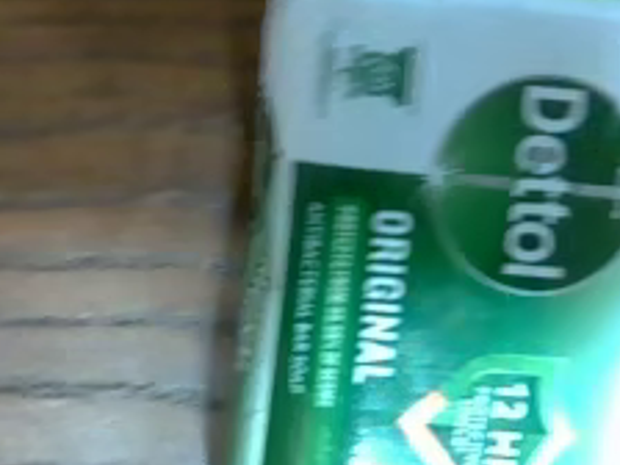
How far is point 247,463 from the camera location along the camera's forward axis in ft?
0.416

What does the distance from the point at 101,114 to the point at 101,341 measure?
1.44 inches

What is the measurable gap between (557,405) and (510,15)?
0.050 metres

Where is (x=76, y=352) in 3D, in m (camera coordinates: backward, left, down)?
(-0.144, 0.038, 0.019)

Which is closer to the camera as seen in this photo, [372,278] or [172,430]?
[372,278]

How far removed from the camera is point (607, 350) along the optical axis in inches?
4.79

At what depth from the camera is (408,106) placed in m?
0.112

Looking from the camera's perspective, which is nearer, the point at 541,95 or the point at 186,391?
the point at 541,95

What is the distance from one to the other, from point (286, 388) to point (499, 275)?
0.031m

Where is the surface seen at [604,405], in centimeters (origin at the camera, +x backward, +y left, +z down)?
(-12.4, -3.7, 2.2)

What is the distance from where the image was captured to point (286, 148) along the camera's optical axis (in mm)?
116

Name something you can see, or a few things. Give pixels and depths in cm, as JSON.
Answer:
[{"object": "box", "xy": [477, 283], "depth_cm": 11.8}]

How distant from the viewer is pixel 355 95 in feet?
0.367

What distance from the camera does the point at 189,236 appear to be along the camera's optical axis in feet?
0.465

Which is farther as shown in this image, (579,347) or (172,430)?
(172,430)

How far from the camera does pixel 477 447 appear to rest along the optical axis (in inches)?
4.87

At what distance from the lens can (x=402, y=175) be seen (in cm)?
11.4
